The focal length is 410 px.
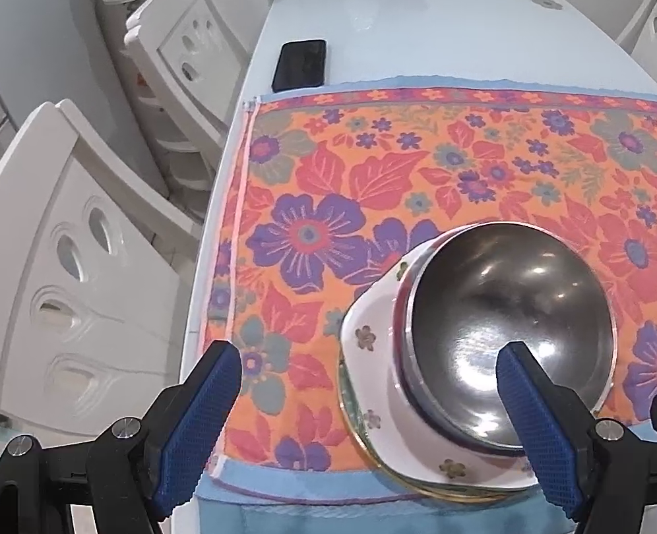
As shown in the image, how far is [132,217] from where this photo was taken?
460mm

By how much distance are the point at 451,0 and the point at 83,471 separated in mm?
997

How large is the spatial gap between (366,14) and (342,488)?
81.7 cm

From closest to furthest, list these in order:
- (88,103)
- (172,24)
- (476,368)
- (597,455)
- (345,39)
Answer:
(597,455), (476,368), (172,24), (345,39), (88,103)

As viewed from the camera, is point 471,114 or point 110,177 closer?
point 110,177

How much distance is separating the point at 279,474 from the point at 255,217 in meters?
0.241

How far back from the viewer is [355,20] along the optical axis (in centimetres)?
69.5

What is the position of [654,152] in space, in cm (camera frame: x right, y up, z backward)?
(45.0, 15.3, -41.2)

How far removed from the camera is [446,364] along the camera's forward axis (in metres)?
0.192

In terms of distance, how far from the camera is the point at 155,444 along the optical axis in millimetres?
76

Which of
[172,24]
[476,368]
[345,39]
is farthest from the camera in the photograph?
[345,39]

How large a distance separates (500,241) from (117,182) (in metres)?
0.417

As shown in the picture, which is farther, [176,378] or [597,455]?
[176,378]

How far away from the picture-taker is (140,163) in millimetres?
1280

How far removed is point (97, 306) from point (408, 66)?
1.780ft

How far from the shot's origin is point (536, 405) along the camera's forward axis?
0.282ft

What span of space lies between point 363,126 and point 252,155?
13.9 centimetres

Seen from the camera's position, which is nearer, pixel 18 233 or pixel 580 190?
pixel 18 233

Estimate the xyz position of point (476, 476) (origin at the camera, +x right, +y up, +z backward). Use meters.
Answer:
(0.087, -0.130, -0.212)

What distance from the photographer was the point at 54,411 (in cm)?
26.7

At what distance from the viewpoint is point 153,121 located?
117.1 cm

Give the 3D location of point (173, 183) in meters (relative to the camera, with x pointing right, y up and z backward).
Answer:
(-0.589, 0.305, -1.431)

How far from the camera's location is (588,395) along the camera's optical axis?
0.171 metres
